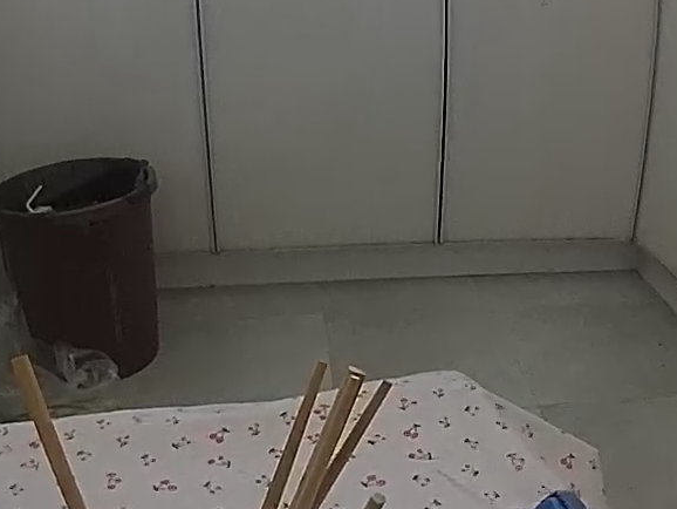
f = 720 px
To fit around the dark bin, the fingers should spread 22.4 centimeters.
